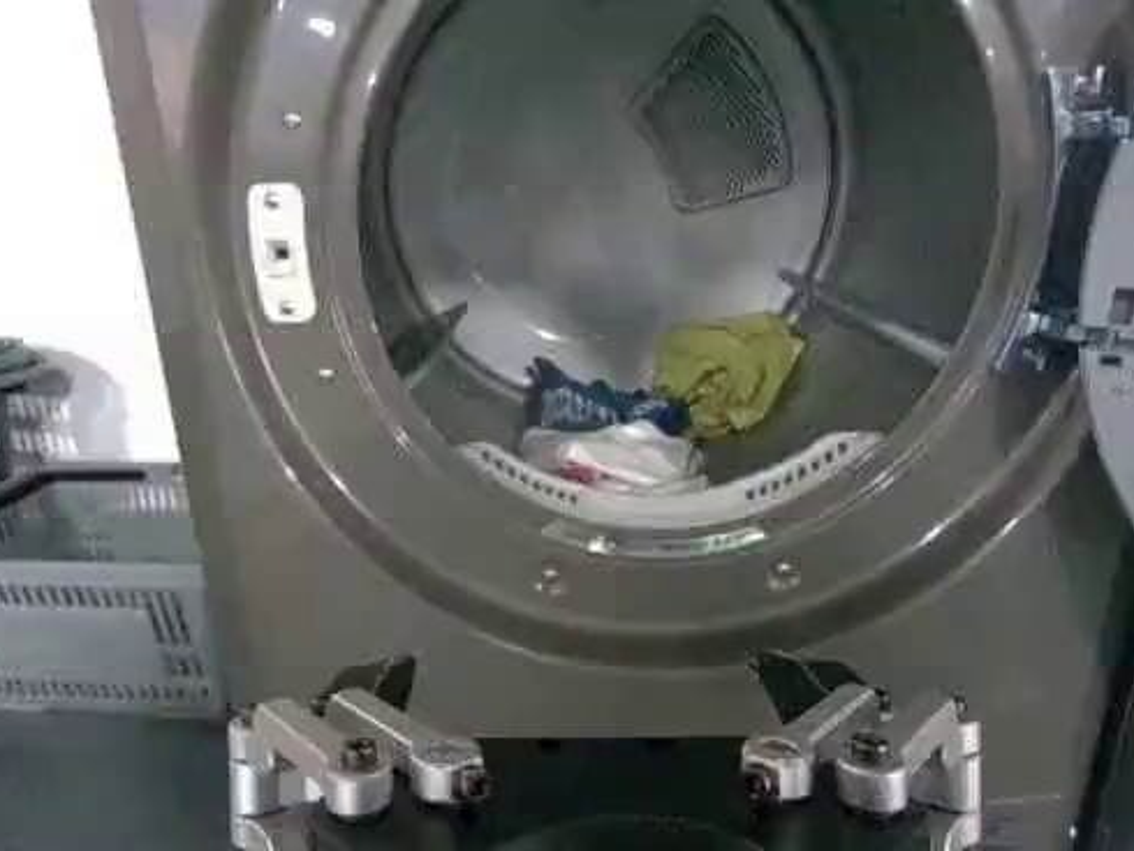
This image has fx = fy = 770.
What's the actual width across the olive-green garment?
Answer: 3.3cm
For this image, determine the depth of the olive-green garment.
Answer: 18.3cm
